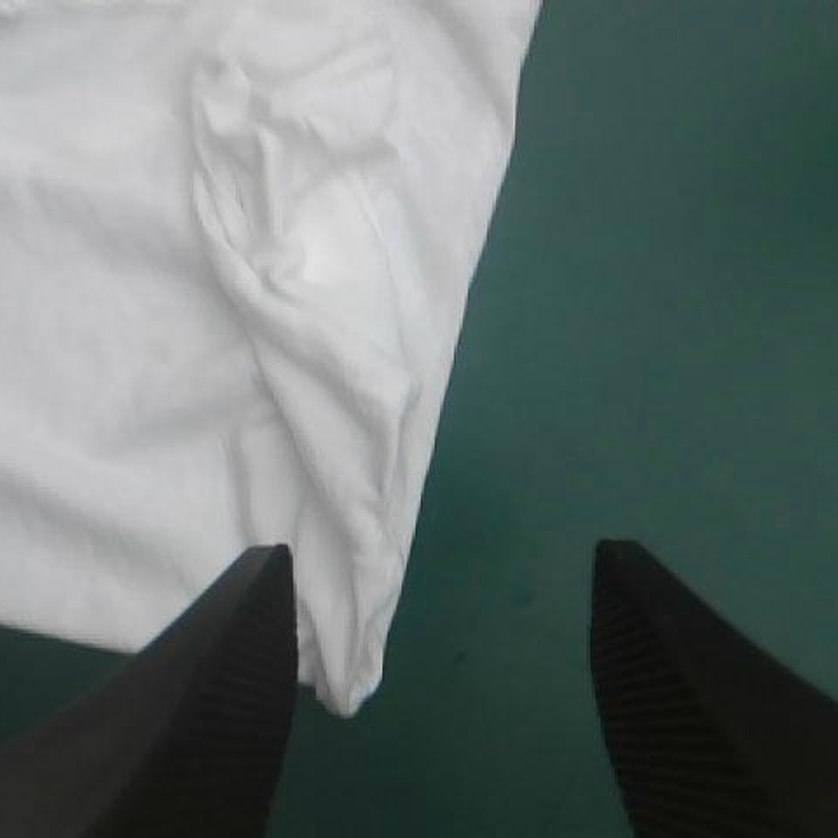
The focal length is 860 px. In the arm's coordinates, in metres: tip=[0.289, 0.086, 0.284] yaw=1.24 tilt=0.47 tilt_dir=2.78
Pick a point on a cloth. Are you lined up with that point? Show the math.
Cloth: pixel (175, 231)
Where the gripper would land: (413, 522)
Error right in the image ≈ -0.097 m
Error up in the image ≈ 0.111 m
Image right, in the arm's axes = (cos(yaw), sin(yaw)) = (cos(1.24), sin(1.24)) = (0.325, 0.946)
Image up, in the arm's axes = (-sin(yaw), cos(yaw)) = (-0.946, 0.325)
Move = error right × image right + error up × image up = -0.097 × (0.325, 0.946) + 0.111 × (-0.946, 0.325) = (-0.137, -0.056) m
Target = tip + move = (0.289, 0.086) + (-0.137, -0.056) = (0.152, 0.030) m
Distance to move = √((-0.137)² + (-0.056)²) = 0.148 m
Lined up (within 0.02 m)? 0.148 ≥ 0.02, so no
